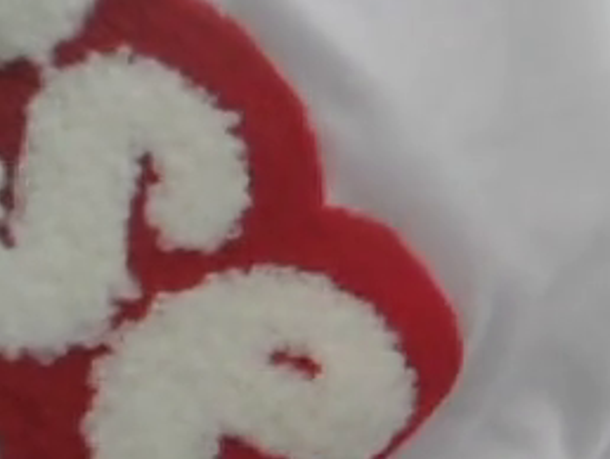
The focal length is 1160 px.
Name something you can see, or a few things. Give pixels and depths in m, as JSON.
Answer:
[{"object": "red logo", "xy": [43, 247], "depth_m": 0.168}]

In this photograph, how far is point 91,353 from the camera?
16.9 cm

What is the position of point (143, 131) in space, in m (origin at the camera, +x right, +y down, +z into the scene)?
(-0.023, -0.014, 0.174)

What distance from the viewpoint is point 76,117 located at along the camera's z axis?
0.172 m

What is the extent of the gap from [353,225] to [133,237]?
0.034 m

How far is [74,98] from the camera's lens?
0.172 metres

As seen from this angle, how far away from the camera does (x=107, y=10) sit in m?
0.174

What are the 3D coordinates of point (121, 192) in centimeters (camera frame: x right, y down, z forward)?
(-2.6, -0.5, 17.2)

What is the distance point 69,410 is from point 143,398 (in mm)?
10

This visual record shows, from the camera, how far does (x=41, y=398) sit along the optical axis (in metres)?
0.166

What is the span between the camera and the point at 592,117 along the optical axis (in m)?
0.203

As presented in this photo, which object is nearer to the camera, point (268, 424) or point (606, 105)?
point (268, 424)

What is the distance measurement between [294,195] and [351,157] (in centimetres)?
1.3

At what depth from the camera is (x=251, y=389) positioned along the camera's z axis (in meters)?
0.174

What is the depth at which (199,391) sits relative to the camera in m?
0.172

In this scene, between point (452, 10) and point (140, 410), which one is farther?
point (452, 10)

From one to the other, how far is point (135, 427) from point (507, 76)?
0.087 metres
